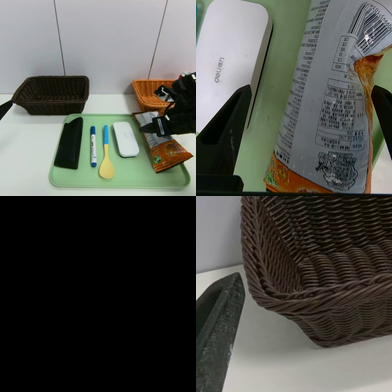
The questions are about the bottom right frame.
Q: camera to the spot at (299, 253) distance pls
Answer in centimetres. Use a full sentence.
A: In this image, the depth of the spot at (299, 253) is roughly 45.5 cm.
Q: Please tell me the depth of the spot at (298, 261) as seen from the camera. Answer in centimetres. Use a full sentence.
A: The distance between the lens and the spot at (298, 261) is 45.3 cm.
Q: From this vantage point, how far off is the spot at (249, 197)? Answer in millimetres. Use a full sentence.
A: The z-distance from the camera to the spot at (249, 197) is 395 mm.
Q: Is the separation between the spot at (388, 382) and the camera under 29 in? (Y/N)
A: Y.
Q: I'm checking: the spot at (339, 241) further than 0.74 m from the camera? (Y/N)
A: N.
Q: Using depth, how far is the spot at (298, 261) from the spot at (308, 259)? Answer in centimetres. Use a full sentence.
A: As the crow flies, the spot at (298, 261) to the spot at (308, 259) is 1.4 cm.
